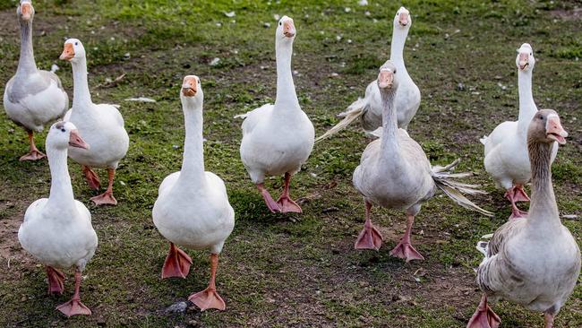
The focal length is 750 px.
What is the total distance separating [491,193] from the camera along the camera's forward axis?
7.47 meters

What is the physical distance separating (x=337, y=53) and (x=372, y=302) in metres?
5.97

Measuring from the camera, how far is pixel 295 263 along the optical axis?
20.3 feet

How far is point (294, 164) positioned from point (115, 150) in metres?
1.65

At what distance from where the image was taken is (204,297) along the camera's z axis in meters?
5.54

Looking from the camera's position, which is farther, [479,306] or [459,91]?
[459,91]

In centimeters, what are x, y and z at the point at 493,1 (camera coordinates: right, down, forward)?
(346, -277, 1280)

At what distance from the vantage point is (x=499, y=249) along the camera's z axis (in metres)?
4.95

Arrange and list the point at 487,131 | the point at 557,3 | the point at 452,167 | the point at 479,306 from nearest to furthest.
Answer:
the point at 479,306 → the point at 452,167 → the point at 487,131 → the point at 557,3

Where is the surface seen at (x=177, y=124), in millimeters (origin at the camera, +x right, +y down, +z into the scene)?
(-1334, -469, 8836)

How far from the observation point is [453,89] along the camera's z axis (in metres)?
9.84

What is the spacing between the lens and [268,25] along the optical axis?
11891 millimetres

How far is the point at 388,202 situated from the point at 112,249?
2320 millimetres

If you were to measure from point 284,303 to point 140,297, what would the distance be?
3.55ft

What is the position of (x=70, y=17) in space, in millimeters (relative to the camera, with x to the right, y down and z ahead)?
(-3529, -2341, 11992)

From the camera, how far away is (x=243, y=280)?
5910 mm

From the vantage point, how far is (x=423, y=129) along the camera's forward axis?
878cm

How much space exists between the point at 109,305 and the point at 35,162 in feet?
9.37

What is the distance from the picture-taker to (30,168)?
7.70m

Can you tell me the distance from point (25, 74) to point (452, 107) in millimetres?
5014

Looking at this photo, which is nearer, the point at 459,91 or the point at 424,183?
the point at 424,183

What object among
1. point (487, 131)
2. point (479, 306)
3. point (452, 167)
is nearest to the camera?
point (479, 306)

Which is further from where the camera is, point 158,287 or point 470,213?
point 470,213
